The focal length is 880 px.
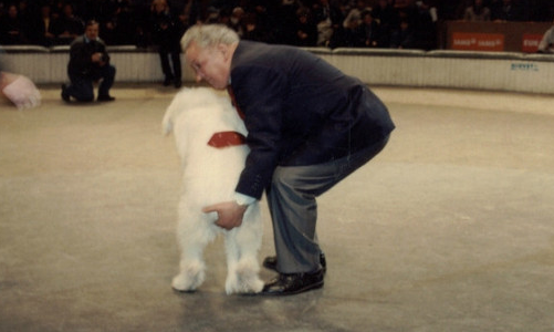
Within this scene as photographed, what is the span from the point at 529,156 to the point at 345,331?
217 inches

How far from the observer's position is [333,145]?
5006mm

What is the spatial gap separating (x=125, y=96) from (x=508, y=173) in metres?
7.40

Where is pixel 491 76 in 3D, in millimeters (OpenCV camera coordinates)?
(3604, -1499, 14891)

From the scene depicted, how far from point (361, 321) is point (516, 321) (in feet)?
2.72

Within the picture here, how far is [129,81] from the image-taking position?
16.0 m

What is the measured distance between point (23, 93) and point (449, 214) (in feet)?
13.5

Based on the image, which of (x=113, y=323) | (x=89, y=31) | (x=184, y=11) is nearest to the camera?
(x=113, y=323)

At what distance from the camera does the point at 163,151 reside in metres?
9.62

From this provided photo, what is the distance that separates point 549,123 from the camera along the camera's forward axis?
38.5ft

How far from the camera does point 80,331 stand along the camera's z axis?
4538mm

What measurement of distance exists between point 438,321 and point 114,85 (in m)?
11.6

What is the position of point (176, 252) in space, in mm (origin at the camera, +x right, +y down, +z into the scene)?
(-684, 590, 5961)

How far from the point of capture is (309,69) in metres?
4.96

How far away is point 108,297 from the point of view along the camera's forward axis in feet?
16.6

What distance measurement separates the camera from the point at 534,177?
333 inches

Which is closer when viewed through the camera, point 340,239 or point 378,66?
point 340,239

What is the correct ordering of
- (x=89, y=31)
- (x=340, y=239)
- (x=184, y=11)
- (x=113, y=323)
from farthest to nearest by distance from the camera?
(x=184, y=11)
(x=89, y=31)
(x=340, y=239)
(x=113, y=323)

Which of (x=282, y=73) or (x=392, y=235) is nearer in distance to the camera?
(x=282, y=73)

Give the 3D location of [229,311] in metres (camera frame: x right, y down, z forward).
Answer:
(-0.26, 0.80, 4.87)

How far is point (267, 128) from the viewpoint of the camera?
4.72 m

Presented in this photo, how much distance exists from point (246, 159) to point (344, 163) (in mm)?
640

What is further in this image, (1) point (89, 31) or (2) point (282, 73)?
(1) point (89, 31)
